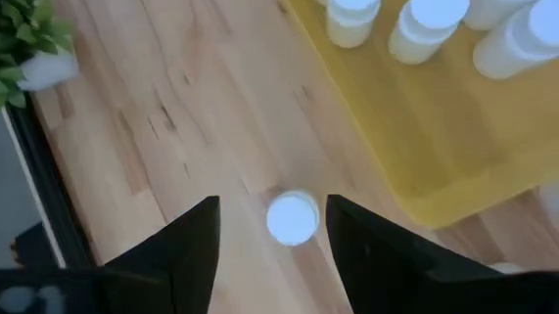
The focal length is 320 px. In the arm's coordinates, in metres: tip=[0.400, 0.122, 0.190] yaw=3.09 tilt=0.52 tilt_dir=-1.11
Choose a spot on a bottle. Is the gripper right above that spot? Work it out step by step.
Bottle: pixel (292, 218)
Where the gripper would land: (311, 197)
Error right in the image ≈ -0.012 m
Error up in the image ≈ -0.015 m
Image right, in the arm's axes = (cos(yaw), sin(yaw)) = (cos(3.09), sin(3.09)) = (-0.999, 0.052)
Image up, in the arm's axes = (-sin(yaw), cos(yaw)) = (-0.052, -0.999)
Move = error right × image right + error up × image up = -0.012 × (-0.999, 0.052) + (-0.015) × (-0.052, -0.999) = (0.013, 0.014) m
Target = tip + move = (0.400, 0.122) + (0.013, 0.014) = (0.413, 0.136) m
Length of the move = √(0.013² + 0.014²) = 0.019 m
Lined up (within 0.02 m)? 0.019 < 0.02, so yes
